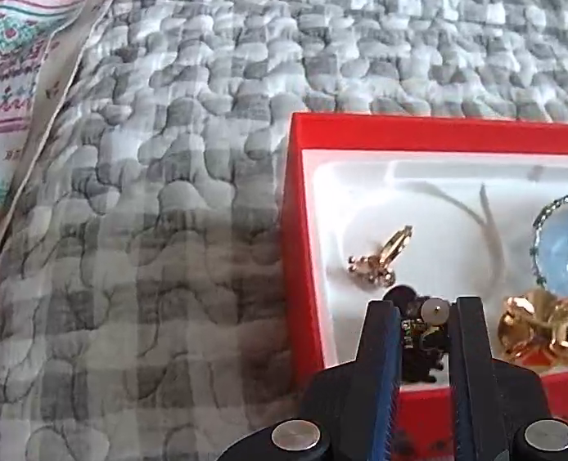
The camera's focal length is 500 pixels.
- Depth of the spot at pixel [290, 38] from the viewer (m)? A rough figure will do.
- Somewhere near 0.30 m.
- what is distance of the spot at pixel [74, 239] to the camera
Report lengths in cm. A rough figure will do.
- Roughly 22 cm from the viewpoint.
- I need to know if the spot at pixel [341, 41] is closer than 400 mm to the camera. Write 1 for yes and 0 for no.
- 1
